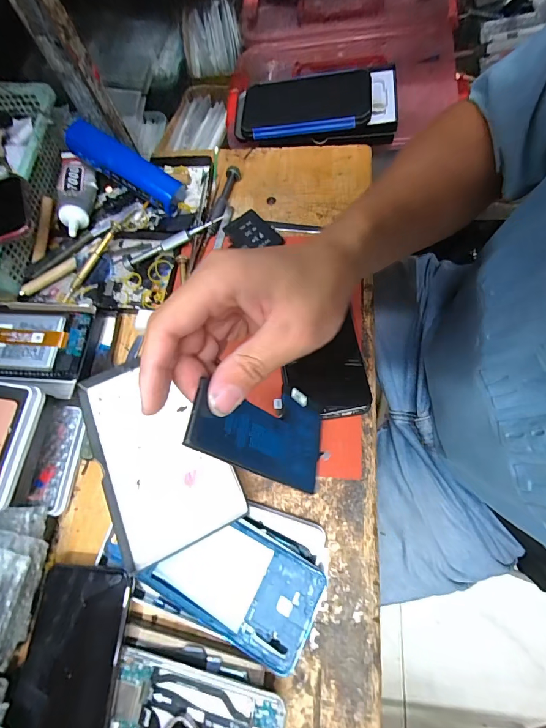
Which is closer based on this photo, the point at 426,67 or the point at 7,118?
the point at 7,118

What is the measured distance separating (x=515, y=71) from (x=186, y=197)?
331 millimetres

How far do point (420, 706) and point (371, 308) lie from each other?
39.10 inches

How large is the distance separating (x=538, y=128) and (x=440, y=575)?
0.487 m

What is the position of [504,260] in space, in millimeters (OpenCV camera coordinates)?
(195, -87, 297)

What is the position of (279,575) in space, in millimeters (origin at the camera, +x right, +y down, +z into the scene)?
(5, 170, 284)

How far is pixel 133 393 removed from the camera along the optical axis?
342 mm

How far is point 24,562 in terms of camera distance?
26.4cm

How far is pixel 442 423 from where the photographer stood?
0.399 meters

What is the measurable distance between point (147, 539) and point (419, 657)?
93.2cm

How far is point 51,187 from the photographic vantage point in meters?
0.408

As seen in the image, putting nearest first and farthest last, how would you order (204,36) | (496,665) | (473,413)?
(473,413), (204,36), (496,665)

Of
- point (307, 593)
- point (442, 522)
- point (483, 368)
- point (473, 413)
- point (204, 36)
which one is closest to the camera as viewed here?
point (307, 593)

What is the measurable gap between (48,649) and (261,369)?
320 millimetres

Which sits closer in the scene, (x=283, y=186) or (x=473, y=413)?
(x=473, y=413)

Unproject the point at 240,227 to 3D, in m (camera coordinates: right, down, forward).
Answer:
(-0.036, -0.154, 0.400)

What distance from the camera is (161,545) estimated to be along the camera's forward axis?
0.289 metres

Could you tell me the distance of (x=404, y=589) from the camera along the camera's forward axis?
1.504 ft

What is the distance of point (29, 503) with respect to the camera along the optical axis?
1.045 feet

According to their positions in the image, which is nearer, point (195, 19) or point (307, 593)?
point (307, 593)

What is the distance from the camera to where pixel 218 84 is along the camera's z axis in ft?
1.887

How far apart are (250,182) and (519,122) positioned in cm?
27.1

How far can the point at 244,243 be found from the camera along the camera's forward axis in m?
0.393
